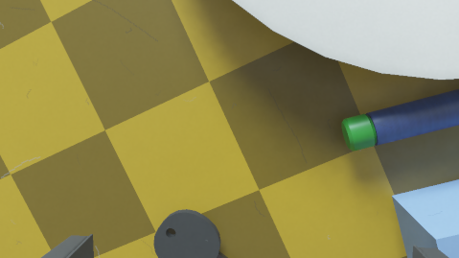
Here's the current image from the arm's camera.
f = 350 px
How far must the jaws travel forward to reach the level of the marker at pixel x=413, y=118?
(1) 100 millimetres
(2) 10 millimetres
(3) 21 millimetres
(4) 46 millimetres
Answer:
(3) 21 millimetres
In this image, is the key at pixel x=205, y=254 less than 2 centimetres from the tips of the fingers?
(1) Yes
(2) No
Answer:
(2) No
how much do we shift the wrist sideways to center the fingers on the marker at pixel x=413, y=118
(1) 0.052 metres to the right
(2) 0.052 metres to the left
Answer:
(1) 0.052 metres to the right
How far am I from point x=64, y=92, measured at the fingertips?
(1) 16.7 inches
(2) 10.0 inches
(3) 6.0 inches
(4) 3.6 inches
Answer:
(4) 3.6 inches
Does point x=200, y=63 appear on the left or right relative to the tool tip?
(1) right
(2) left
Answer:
(2) left
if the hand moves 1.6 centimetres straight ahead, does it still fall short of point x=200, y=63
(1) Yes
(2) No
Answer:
(1) Yes
